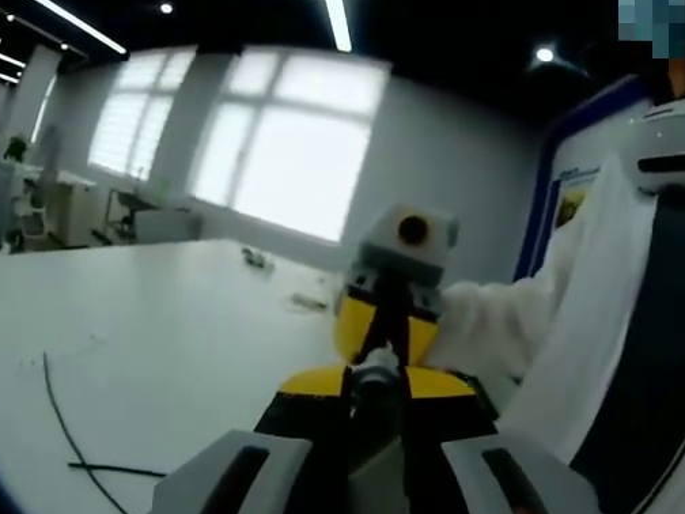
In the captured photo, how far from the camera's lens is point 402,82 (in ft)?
7.390

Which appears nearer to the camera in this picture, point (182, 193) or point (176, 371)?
point (176, 371)

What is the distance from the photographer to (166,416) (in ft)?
1.255

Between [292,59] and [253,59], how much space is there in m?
0.461

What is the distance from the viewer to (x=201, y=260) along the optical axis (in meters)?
1.372

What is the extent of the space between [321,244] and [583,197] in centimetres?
212.5

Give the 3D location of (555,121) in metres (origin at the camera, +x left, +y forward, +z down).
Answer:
(-1.876, 1.835, -1.192)

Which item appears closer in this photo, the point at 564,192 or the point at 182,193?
the point at 564,192

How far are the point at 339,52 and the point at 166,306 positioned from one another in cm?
267.1

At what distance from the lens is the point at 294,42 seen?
7.598 feet

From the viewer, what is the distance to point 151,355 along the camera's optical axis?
1.728 ft

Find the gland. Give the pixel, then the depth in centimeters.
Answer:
(373,380), 10.8 centimeters

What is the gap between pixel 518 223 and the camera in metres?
2.241

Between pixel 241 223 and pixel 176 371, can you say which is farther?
pixel 241 223

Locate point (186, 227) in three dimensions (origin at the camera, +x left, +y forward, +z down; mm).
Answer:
(1030, 1694, -173)

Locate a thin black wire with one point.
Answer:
(86, 465)

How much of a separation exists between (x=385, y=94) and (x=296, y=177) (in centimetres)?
110.7

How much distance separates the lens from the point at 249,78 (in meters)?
2.430

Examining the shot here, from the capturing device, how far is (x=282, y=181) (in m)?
2.502
